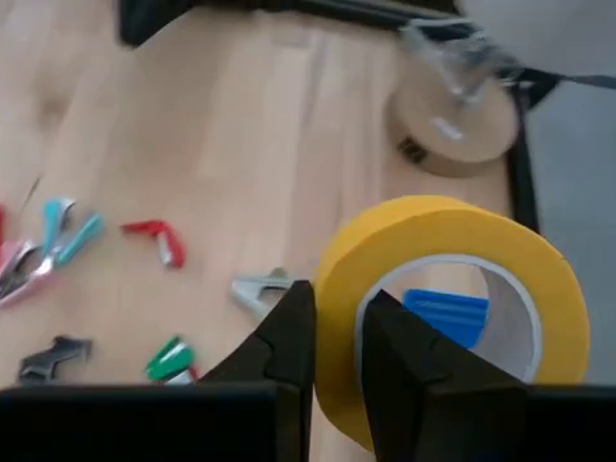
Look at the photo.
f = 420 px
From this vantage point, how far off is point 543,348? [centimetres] 10.8
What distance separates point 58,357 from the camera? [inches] 12.6
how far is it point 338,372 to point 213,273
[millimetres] 292
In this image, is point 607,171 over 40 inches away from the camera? yes
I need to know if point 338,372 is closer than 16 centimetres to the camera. yes
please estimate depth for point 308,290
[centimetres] 9.8
